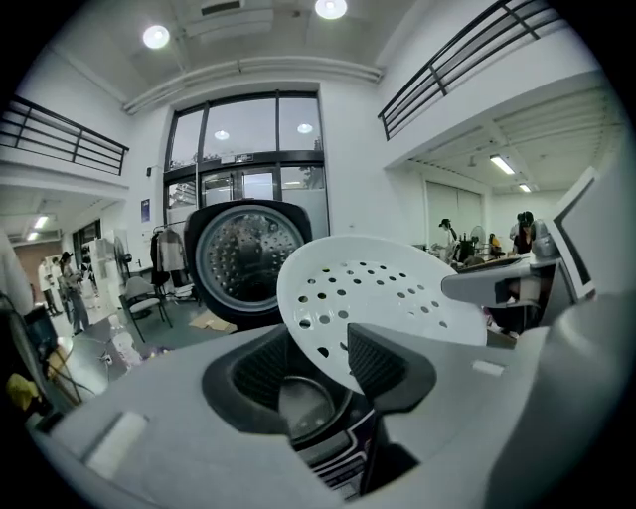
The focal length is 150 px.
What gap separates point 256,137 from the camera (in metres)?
2.486

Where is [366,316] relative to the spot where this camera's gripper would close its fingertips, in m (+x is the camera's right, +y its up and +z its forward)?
(0.037, -0.005, 0.018)

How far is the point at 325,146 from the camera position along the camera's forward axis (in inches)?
101.54

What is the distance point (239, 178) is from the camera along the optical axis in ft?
8.401

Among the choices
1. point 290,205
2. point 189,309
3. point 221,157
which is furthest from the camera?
point 221,157

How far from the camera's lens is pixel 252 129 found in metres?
2.444

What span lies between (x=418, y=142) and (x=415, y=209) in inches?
63.31

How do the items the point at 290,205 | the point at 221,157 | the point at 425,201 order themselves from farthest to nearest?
the point at 425,201 → the point at 221,157 → the point at 290,205

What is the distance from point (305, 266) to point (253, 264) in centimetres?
19.5

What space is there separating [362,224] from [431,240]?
2.024 meters

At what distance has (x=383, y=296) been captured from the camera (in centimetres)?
14.1

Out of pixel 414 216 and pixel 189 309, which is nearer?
pixel 189 309

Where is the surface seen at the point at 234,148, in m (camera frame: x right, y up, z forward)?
(-1.683, 2.107, 2.442)

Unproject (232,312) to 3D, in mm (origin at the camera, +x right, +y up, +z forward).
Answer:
(-181, -128, 282)

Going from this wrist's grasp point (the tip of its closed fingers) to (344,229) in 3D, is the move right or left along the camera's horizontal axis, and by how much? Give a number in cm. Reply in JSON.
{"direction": "right", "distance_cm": 50.1}

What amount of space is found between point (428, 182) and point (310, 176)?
2.930 metres

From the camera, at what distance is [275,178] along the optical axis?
269.4 cm

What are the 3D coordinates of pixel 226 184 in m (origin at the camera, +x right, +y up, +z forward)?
(-1.787, 1.339, 2.526)

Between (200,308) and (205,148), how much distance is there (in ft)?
10.429

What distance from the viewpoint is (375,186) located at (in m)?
2.738

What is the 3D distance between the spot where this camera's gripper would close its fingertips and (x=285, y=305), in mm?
35

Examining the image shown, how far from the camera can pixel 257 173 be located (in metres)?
2.616

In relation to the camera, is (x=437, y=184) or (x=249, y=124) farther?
(x=437, y=184)

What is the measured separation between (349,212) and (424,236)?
6.636 ft

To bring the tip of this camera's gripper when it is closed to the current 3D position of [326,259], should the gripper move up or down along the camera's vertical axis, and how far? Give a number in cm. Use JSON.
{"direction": "up", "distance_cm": 4.6}

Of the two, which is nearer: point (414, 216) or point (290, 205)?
point (290, 205)

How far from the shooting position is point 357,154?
2.595m
